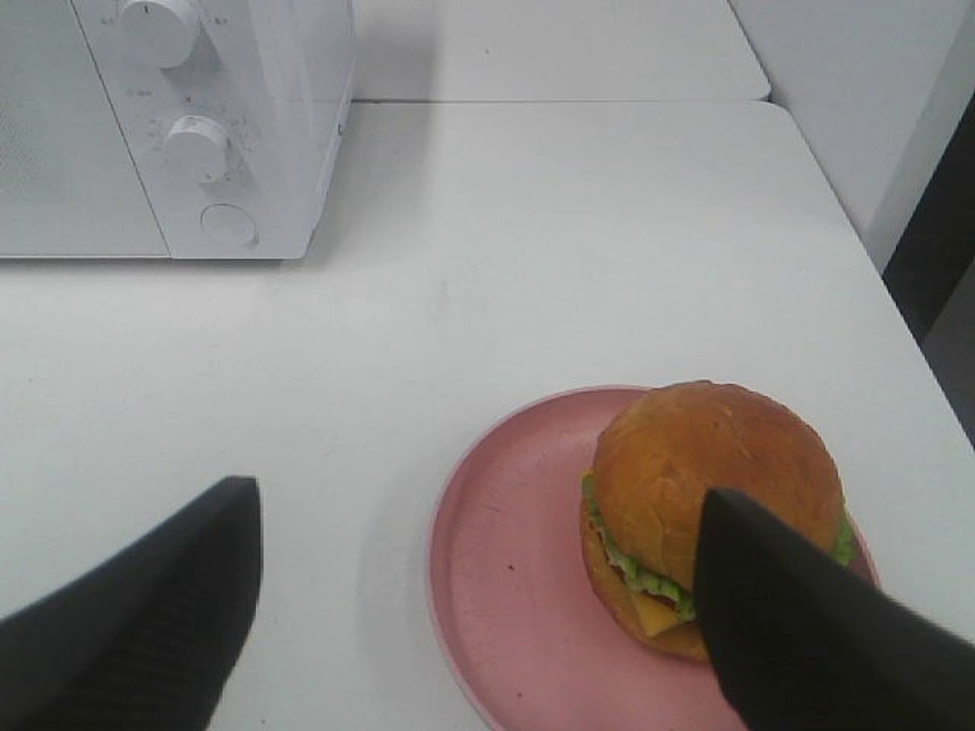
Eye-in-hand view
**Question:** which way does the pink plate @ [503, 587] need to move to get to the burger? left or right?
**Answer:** Right

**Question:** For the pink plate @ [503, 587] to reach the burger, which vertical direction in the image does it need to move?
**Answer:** Up

